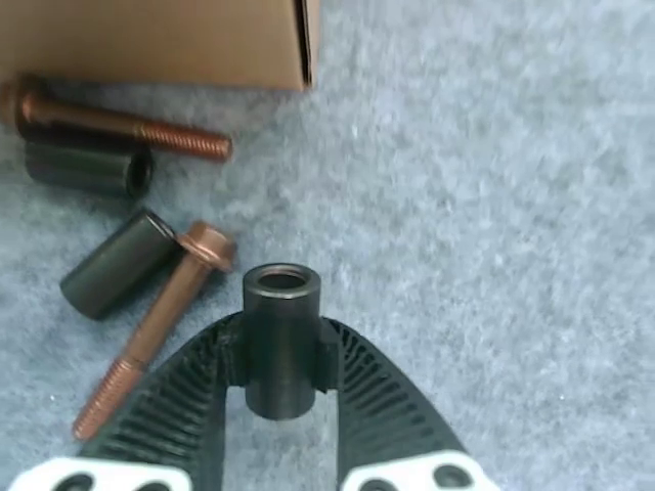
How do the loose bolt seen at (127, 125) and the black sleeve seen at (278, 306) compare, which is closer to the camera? the black sleeve
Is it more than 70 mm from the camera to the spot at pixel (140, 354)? yes
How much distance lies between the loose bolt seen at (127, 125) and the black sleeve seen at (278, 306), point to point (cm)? 8.9 cm
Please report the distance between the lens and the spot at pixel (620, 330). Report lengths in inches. 5.7 in
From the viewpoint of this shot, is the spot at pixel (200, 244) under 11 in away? yes
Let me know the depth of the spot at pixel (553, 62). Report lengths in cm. 15.3 cm
